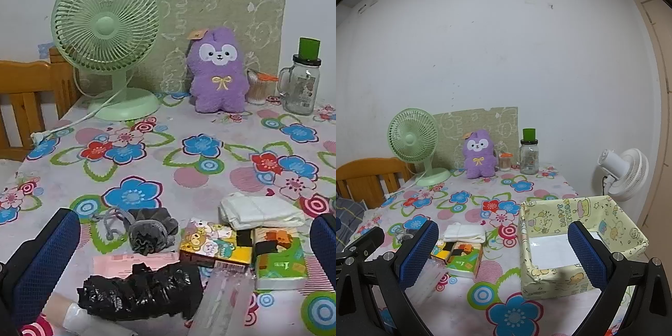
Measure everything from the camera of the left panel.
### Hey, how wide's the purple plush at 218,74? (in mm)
About 129 mm, judging by the image.

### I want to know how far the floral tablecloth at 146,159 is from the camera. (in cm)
45.5 cm or so.

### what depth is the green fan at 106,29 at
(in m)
Roughly 0.457 m from the viewpoint.

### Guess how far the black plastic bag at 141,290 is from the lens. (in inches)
It's roughly 8.3 in from the lens.

